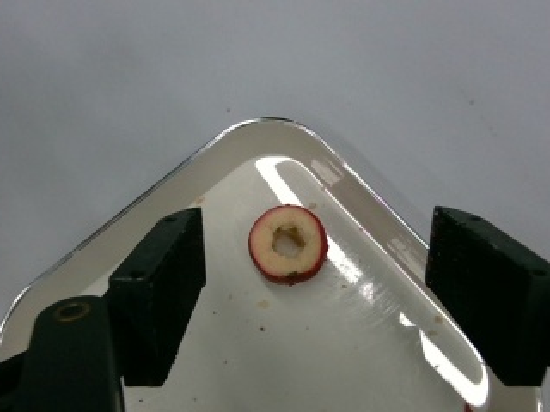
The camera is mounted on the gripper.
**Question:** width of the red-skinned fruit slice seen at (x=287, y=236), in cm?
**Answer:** 2.8

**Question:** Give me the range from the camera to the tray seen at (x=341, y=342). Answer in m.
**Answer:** 0.140

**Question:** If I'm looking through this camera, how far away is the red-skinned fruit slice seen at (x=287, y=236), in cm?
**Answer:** 14.1

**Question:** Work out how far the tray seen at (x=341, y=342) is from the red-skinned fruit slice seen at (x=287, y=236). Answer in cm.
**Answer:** 4.5

